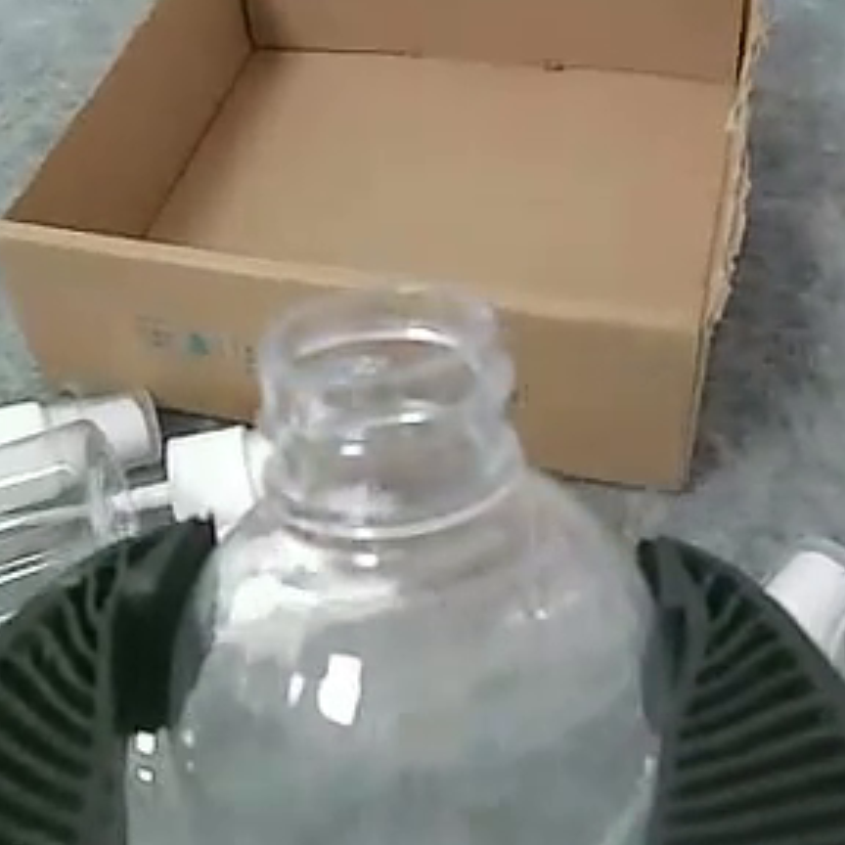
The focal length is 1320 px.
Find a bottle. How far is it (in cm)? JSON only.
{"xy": [412, 743], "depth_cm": 10.8}
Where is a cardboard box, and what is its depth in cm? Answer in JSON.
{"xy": [488, 101], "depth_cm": 38.7}
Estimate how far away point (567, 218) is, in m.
0.349
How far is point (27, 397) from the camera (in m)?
0.324
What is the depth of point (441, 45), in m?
0.398
